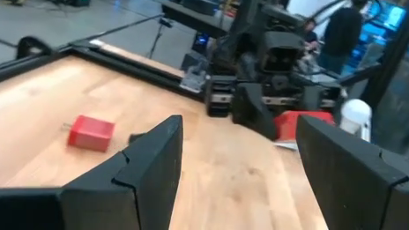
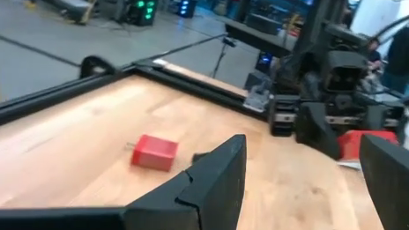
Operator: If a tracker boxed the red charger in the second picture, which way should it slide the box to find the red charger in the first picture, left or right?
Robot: left
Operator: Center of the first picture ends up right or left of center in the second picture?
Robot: right
